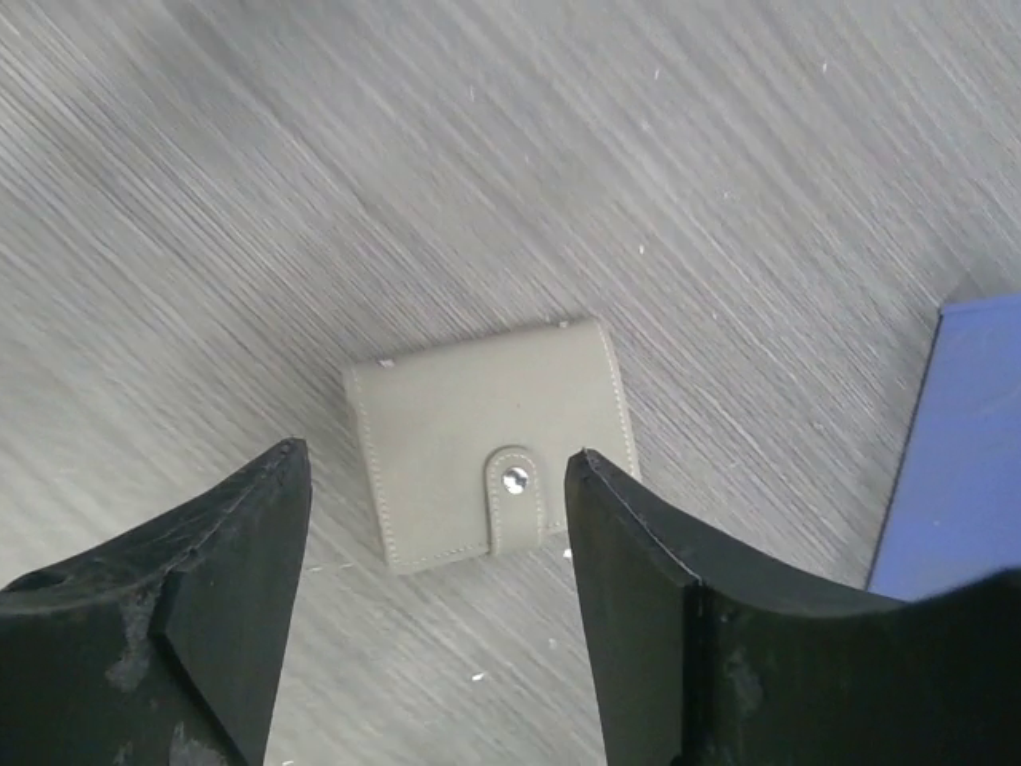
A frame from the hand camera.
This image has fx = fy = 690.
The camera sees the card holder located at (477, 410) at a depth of eleven inches.
